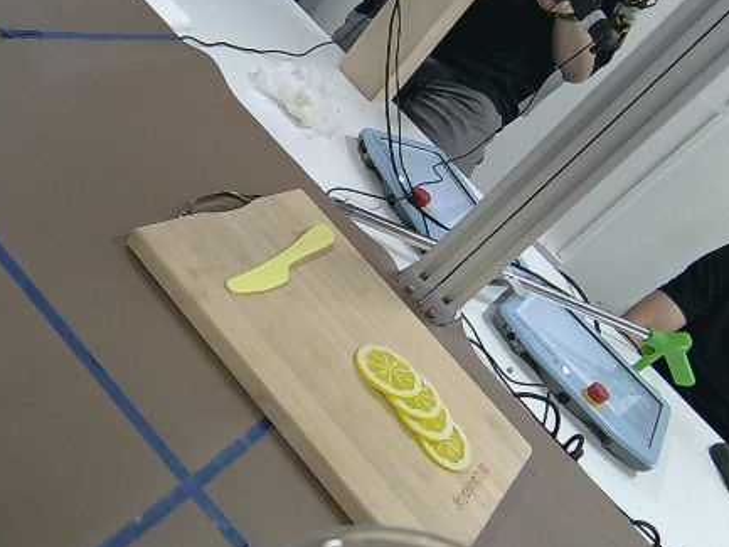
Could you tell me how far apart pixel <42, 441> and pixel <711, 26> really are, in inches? 22.3 inches
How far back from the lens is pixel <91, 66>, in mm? 701 millimetres
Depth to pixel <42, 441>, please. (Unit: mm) 414 millimetres
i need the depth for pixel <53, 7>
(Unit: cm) 72.6 centimetres
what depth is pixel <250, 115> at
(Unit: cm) 83.5 centimetres
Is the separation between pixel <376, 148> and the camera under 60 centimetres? No
